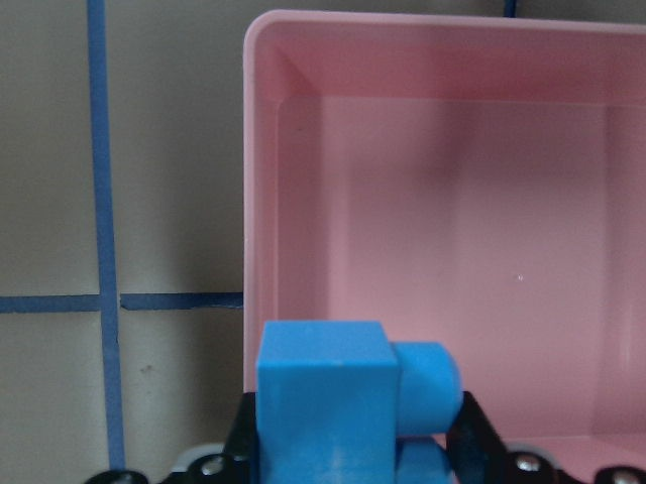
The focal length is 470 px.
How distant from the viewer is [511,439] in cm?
31.4

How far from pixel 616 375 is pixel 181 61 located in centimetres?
34.7

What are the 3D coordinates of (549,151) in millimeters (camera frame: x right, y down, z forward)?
(142, -59, 297)

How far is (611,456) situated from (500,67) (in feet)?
0.831

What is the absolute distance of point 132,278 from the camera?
0.289 m

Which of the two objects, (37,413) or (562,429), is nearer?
(37,413)

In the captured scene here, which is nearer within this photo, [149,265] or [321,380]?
[321,380]

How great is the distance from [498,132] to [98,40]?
0.813 feet

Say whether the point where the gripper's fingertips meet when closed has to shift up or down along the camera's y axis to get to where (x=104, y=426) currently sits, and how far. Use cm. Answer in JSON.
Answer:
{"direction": "down", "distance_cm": 5.8}

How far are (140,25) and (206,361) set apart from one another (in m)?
0.207

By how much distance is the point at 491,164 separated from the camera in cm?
29.5

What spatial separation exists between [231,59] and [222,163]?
6.2cm

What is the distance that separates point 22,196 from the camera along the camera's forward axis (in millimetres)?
280

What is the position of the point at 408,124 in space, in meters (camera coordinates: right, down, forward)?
(0.051, -0.074, 0.289)

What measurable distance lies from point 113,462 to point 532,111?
347mm

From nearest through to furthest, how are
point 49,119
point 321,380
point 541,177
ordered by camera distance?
point 321,380 < point 49,119 < point 541,177

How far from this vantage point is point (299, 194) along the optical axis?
0.940 ft

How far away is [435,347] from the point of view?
5.52 inches

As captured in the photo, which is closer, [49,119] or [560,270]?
[49,119]

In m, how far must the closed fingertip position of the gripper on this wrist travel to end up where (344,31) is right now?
0.150

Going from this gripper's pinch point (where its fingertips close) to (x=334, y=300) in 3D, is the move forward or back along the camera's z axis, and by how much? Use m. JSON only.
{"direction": "forward", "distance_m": 0.132}

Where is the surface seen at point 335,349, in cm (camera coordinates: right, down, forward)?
(0.3, 2.9, 12.7)

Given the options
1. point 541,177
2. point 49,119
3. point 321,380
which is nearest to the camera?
point 321,380

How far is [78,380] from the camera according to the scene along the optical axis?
11.52 inches

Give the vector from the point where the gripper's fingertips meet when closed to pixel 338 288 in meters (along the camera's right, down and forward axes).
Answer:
(-0.004, -0.029, 0.132)

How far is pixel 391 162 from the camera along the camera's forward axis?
29.0cm

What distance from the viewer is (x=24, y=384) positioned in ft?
0.953
